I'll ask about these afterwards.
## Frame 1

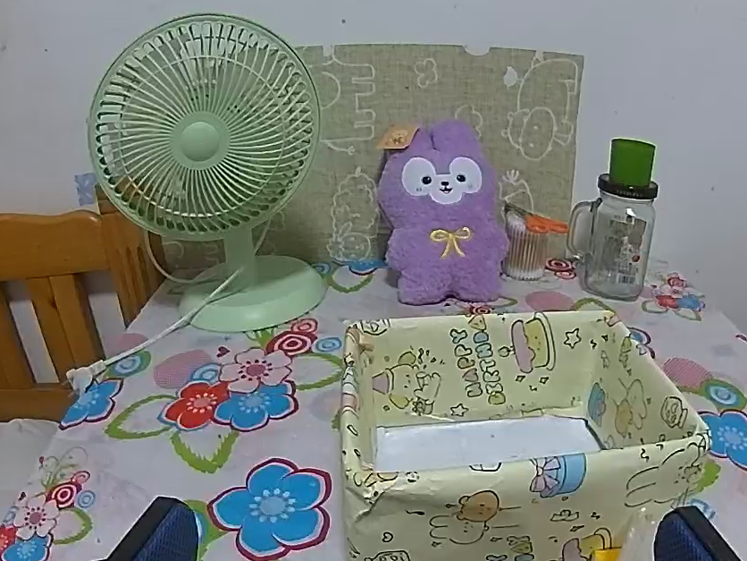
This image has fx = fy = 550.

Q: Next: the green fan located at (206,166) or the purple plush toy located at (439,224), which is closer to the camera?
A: The green fan.
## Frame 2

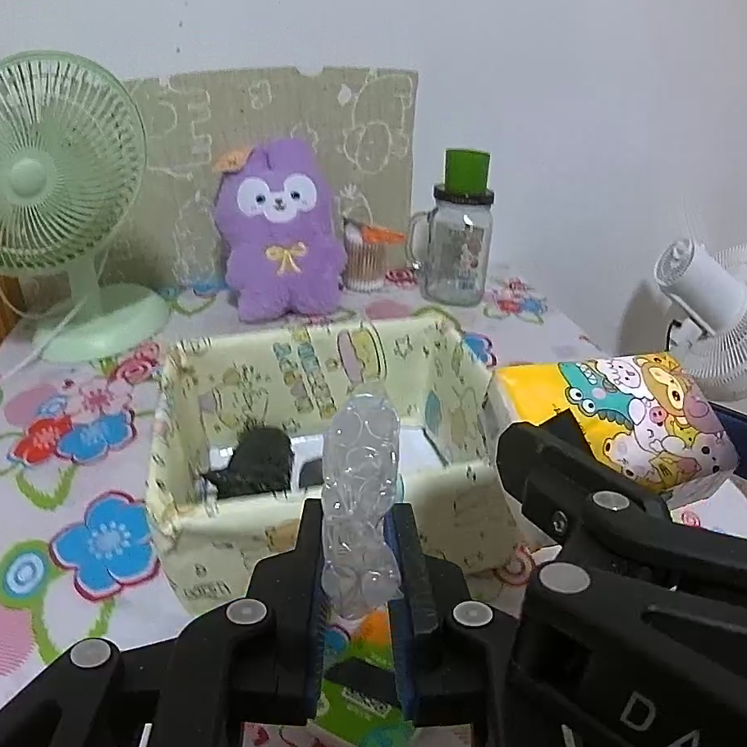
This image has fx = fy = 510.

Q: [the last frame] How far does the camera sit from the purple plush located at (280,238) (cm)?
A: 53.3 centimetres.
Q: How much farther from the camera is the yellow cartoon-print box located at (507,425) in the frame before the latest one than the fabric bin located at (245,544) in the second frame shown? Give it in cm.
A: 20.3 centimetres.
